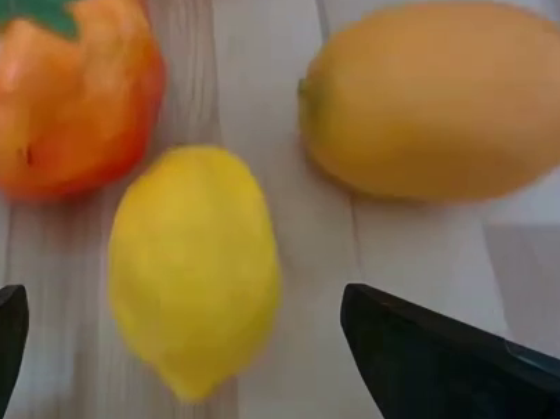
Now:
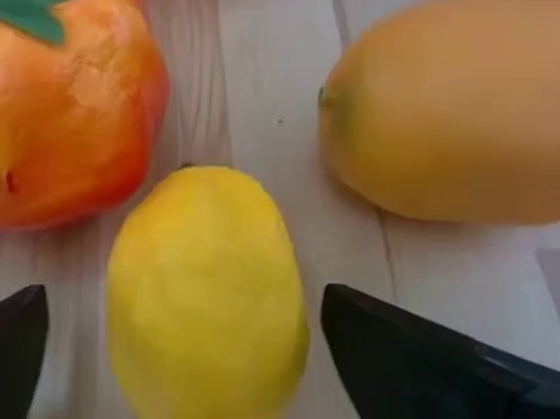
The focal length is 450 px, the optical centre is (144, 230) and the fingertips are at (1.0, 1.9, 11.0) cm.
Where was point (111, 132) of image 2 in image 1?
[116, 115]
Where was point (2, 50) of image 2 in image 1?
[24, 42]
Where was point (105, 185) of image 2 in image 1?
[110, 162]
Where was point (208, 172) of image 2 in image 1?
[199, 151]
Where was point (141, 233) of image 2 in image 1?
[140, 204]
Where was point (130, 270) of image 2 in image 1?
[129, 237]
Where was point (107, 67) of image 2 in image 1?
[113, 58]
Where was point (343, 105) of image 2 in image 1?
[316, 98]
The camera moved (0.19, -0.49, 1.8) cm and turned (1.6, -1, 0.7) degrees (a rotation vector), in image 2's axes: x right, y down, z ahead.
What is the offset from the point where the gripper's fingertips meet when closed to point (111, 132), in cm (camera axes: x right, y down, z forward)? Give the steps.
Same point in image 1: (116, 115)
Lens distortion: small
Without the rotation = (116, 115) rotated by (-1.6, 1, -0.7) degrees = (123, 129)
Parallax in x = 123 - 111 = 12 px
Pixels from centre = 123 - 144 = -21 px
Depth = (focal length · move right - pixels from centre · move ahead) / parallax = (450 · 0.19 - (-21) · 1.8) / 12 = (85.5 - (-37.8)) / 12 = 123.3 / 12 = 10.3 cm
Right of the camera = (x - centre x) · depth / focal length = (111 - 144) · 10.3 / 450 = -0.8 cm
Down from the camera = (y - centre y) · depth / focal length = (132 - 230) · 10.3 / 450 = -2.2 cm
Offset = (right, down, depth) - fingertips = (-0.8, -2.2, 10.3) - (1.0, 1.9, 11.0) = (-1.8, -4.1, -0.7) cm
If I closed now, would that point be between the fingertips? no
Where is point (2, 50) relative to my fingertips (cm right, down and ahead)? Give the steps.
Same point in image 1: (24, 42)
Lens distortion: small
Without the rotation = (24, 42) rotated by (-1.6, 1, -0.7) degrees = (31, 59)
Parallax in x = 31 - 2 = 29 px
Pixels from centre = 31 - 144 = -113 px
Depth = (focal length · move right - pixels from centre · move ahead) / parallax = (450 · 0.19 - (-113) · 1.8) / 29 = (85.5 - (-203.4)) / 29 = 288.9 / 29 = 10.0 cm
Right of the camera = (x - centre x) · depth / focal length = (2 - 144) · 10.0 / 450 = -3.2 cm
Down from the camera = (y - centre y) · depth / focal length = (50 - 230) · 10.0 / 450 = -4.0 cm
Offset = (right, down, depth) - fingertips = (-3.2, -4.0, 10.0) - (1.0, 1.9, 11.0) = (-4.2, -5.9, -1.0) cm
If I closed now, would that point be between the fingertips? no
